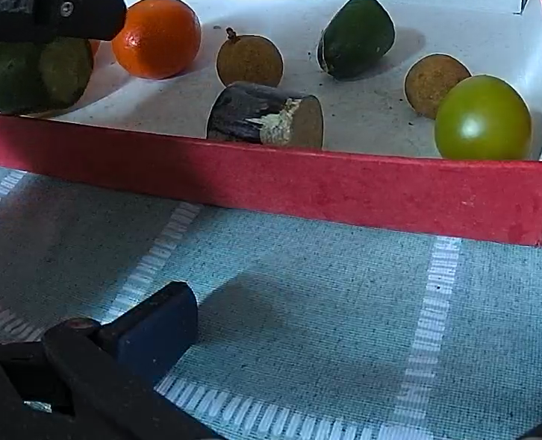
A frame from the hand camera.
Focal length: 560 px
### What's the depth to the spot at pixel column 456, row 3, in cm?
It's roughly 28.2 centimetres from the lens.

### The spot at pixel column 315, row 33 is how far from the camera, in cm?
Close to 27.9 centimetres.

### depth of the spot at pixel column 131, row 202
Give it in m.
That's 0.201 metres.

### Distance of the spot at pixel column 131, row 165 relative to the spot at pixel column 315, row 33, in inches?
Best guess: 5.5 inches.

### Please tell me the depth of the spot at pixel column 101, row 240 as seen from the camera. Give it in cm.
Estimated at 18.8 centimetres.

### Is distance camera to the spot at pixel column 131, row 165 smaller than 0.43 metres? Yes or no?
yes

